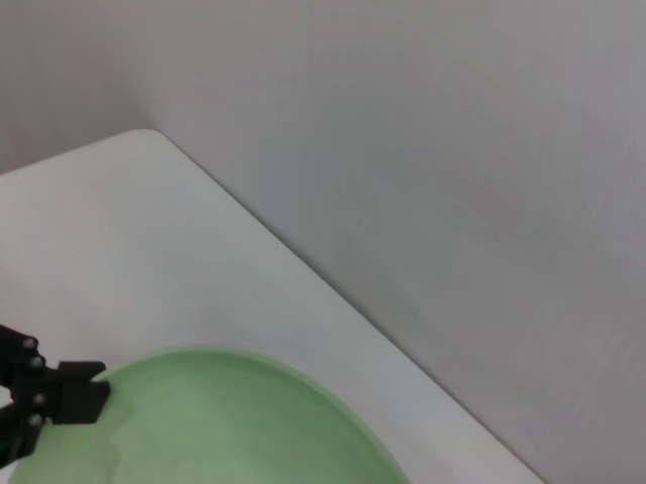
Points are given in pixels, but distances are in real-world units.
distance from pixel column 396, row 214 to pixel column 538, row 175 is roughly 12 centimeters
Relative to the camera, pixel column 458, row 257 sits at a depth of 40 centimeters.
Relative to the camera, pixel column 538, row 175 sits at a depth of 32 centimeters.
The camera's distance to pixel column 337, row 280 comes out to 53 centimeters.
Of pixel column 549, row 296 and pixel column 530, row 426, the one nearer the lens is pixel column 549, row 296.
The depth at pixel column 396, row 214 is 43 centimeters.
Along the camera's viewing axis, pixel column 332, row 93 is 43 centimeters out.
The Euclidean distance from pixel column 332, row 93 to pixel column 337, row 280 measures 17 centimeters.
